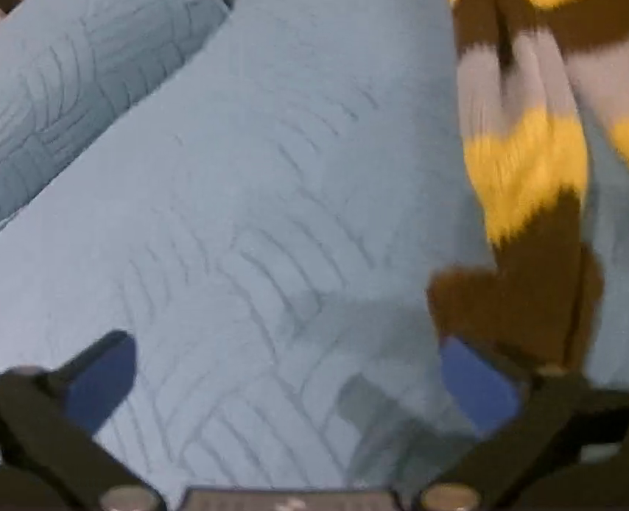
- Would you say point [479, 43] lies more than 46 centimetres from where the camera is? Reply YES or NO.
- NO
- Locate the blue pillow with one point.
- [26, 107]
